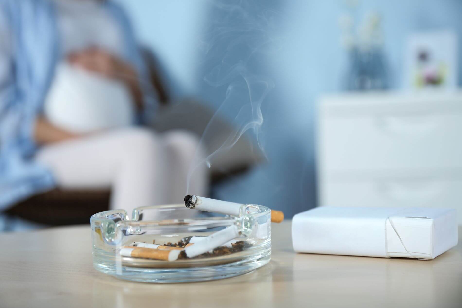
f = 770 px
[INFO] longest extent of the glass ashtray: 9.6 centimetres.
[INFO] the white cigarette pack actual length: 9.7 centimetres.
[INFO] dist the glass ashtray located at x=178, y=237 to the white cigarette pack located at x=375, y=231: 11.4 centimetres.
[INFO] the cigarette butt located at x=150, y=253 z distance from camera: 40.6 centimetres.
